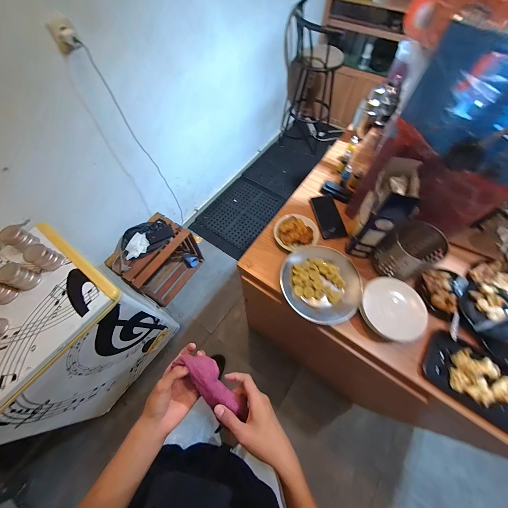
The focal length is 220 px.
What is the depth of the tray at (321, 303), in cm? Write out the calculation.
Edge pixels: (279, 284), (362, 284)
True span ≈ 22.8 cm
Span in pixels = 362 - 279 = 83 px
Depth = focal length * true span / span in pixels = 220 * 22.8 / 83 = 60.4 cm
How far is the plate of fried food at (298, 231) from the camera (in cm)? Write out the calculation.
Edge pixels: (272, 233), (319, 233)
True span ≈ 14.1 cm
Span in pixels = 319 - 272 = 47 px
Depth = focal length * true span / span in pixels = 220 * 14.1 / 47 = 66.0 cm
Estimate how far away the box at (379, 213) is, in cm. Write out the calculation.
Edge pixels: (415, 160), (358, 257)
True span ≈ 28.5 cm
Span in pixels = sqrt((415 - 358)^2 + (257 - 160)^2) = 113 px
Depth = focal length * true span / span in pixels = 220 * 28.5 / 113 = 55.5 cm
